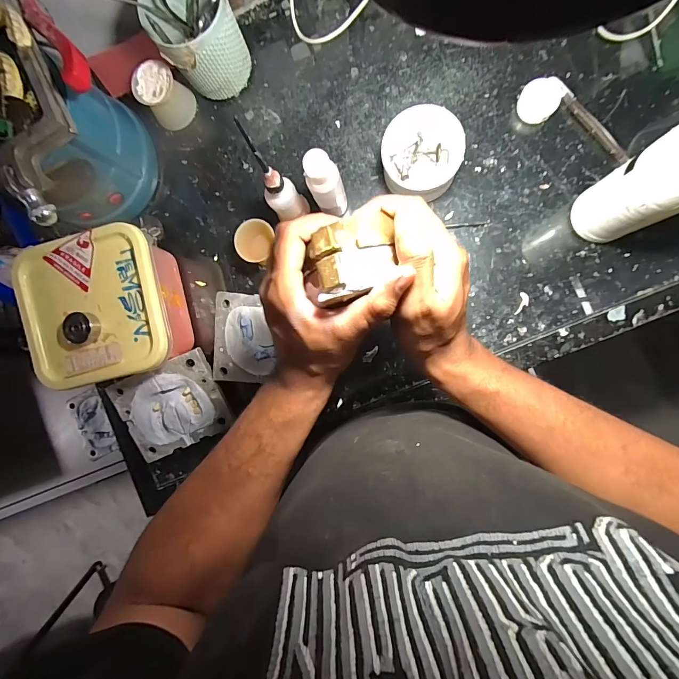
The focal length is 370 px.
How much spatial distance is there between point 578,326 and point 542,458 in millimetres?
271

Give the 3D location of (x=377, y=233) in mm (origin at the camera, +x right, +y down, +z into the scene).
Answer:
(26, -73, 255)

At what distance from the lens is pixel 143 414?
1.565ft

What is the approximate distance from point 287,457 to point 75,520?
5.394ft

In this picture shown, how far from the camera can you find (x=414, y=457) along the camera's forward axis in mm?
258

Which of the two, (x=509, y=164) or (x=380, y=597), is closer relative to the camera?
(x=380, y=597)

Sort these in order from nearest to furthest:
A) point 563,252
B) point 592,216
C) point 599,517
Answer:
point 599,517 → point 592,216 → point 563,252

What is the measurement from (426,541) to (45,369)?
1.541ft

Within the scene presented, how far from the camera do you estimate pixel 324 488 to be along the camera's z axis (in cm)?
26.2

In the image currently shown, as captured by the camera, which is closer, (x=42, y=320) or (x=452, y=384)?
(x=452, y=384)

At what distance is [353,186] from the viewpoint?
493mm

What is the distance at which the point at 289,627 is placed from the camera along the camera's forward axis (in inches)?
6.69

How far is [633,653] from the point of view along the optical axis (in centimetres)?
14.2

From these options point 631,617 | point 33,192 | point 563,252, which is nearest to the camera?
point 631,617

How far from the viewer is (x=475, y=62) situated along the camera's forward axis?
1.554 ft

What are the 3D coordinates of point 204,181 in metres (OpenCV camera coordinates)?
(-0.189, -0.221, 0.518)

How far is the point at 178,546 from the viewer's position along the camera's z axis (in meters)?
0.283

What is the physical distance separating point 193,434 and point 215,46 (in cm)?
46.3

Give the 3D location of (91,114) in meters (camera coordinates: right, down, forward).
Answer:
(-0.278, -0.253, 0.416)

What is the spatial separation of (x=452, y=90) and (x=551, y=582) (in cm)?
53.2

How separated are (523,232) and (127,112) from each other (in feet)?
1.784

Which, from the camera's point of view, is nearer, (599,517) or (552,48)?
(599,517)

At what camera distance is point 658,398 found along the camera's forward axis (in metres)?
1.273
